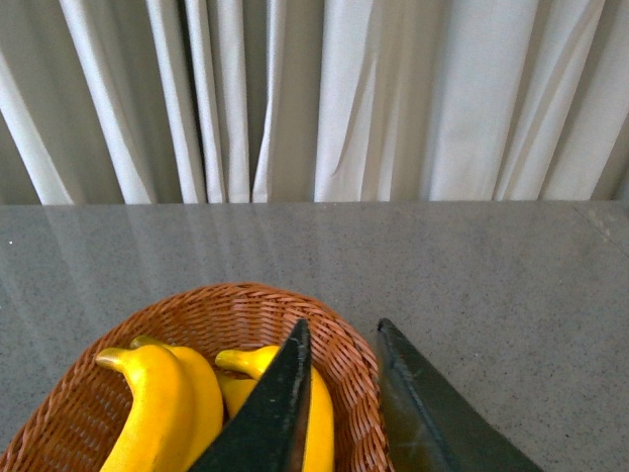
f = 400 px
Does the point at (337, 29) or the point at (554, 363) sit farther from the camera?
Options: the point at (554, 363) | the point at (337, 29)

the point at (337, 29)

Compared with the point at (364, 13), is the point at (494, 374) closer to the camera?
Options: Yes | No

Yes

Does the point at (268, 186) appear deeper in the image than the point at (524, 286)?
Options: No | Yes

Yes

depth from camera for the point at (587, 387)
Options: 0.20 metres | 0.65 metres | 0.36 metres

0.36 metres

